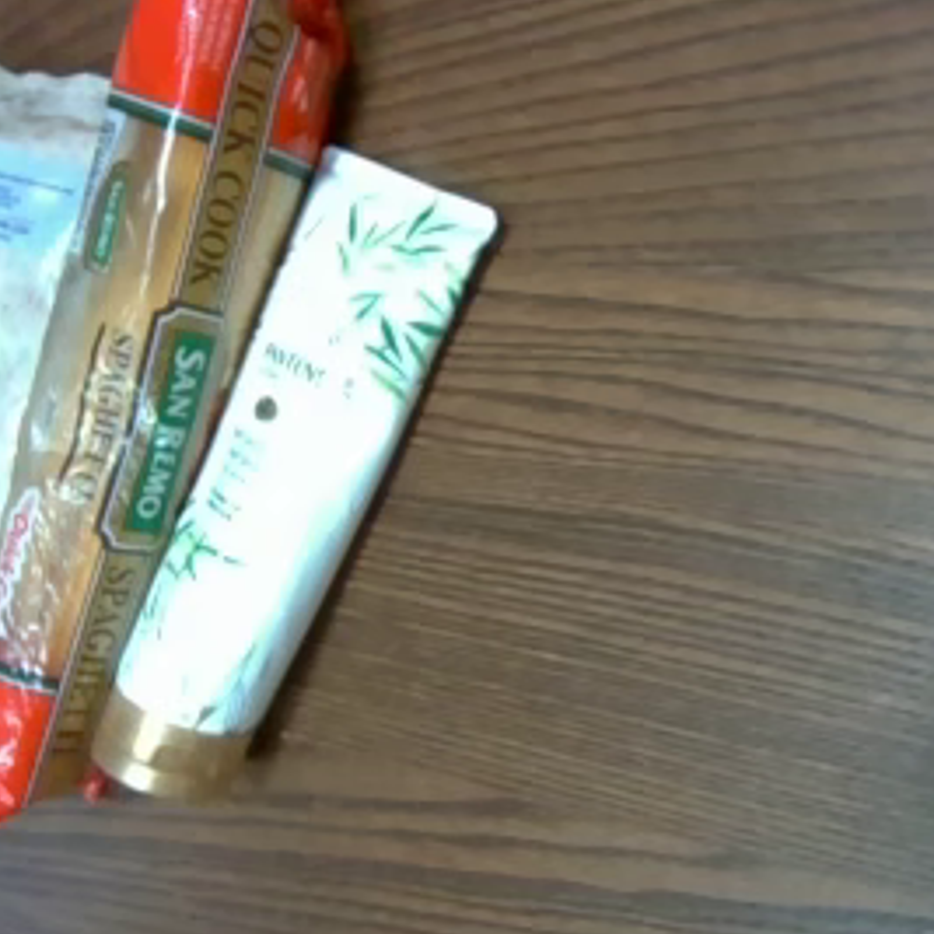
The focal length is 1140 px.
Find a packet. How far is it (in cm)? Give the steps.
Pixel: (236, 40)
Edges: (36, 385), (205, 431)
Span in the image = √((205 − 36)² + (431 − 385)²) = 175 px
Real span ≈ 5.3 cm
Depth = focal length × real span ÷ span in the image = 1140 × 5.3 ÷ 175 = 34.5 cm
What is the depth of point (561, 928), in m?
0.354
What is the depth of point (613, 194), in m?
0.334
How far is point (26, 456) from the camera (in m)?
0.356
